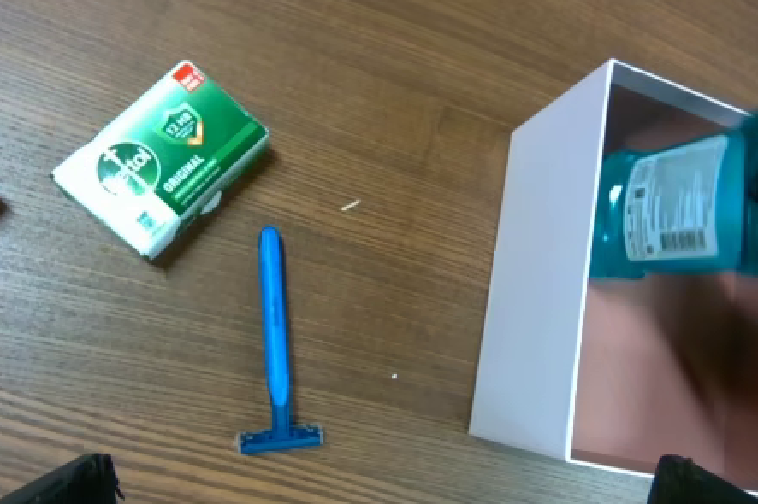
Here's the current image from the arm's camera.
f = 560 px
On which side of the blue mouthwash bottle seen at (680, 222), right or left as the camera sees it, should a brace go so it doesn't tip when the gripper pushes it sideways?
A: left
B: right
B
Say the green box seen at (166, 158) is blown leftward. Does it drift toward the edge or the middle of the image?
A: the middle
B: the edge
B
